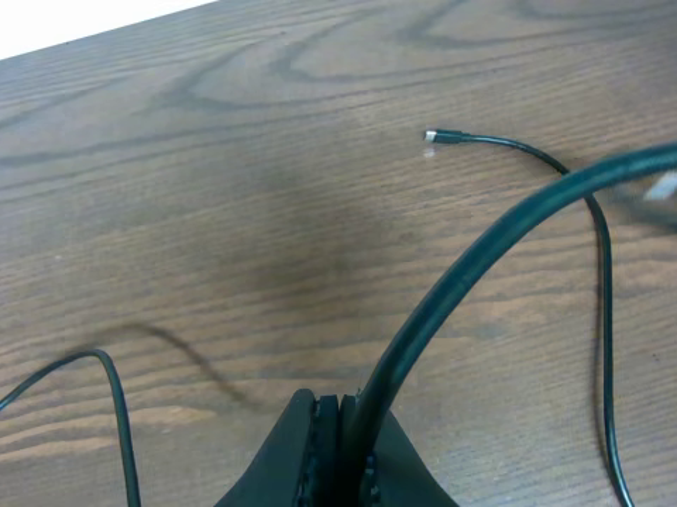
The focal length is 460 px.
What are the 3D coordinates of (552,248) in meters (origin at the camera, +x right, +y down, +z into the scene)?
(0.136, -0.003, 0.290)

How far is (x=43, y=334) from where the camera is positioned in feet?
0.98

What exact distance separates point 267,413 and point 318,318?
63 mm

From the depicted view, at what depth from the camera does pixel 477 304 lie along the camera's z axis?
0.922 feet

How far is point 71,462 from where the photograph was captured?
26.7 cm

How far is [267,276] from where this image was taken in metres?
0.30

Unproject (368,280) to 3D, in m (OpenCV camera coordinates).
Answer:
(0.019, 0.018, 0.293)

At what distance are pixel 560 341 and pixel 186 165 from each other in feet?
0.92

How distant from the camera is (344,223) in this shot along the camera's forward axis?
311 mm

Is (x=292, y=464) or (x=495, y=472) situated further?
(x=495, y=472)

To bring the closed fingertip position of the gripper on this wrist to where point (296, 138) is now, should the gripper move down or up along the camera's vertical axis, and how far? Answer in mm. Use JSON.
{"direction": "up", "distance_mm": 119}

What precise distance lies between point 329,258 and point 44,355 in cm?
19.5

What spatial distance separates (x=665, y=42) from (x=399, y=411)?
340mm

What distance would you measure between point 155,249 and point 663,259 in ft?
1.08

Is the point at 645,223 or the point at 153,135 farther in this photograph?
the point at 153,135

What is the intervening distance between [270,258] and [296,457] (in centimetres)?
24.3

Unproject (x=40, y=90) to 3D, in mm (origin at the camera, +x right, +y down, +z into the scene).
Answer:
(-254, -139, 387)

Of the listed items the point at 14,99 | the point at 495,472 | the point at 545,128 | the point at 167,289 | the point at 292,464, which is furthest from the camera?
the point at 14,99

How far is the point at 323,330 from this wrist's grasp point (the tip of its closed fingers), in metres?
0.19

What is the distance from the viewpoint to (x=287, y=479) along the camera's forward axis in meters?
0.06

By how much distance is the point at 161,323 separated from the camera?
295 millimetres

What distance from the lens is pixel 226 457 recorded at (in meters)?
0.26

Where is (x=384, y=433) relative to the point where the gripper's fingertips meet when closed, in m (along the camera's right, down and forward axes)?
(0.008, -0.005, -0.021)

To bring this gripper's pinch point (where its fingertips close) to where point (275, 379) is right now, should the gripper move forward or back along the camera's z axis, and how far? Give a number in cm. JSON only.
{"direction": "forward", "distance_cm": 18.0}

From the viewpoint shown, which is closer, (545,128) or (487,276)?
(487,276)

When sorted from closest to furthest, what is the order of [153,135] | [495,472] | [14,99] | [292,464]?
[292,464]
[495,472]
[153,135]
[14,99]

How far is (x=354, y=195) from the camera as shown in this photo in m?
0.32
